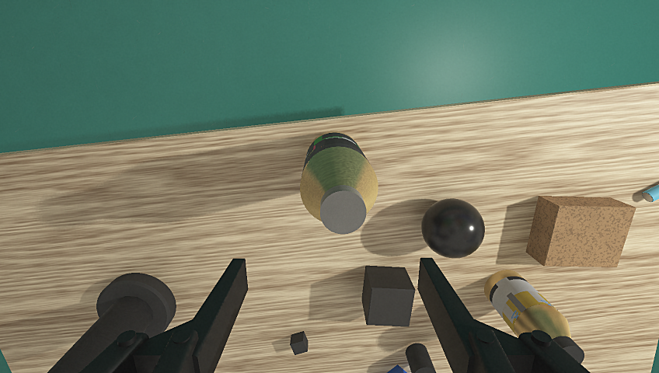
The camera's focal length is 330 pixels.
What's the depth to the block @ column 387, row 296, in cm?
37.0cm
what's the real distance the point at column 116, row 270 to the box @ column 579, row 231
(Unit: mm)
552mm
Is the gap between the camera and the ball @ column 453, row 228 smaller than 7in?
No
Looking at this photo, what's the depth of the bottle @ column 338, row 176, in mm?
230mm
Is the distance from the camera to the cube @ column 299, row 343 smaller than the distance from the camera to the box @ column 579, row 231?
No
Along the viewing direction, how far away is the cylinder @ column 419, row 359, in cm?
42.6cm
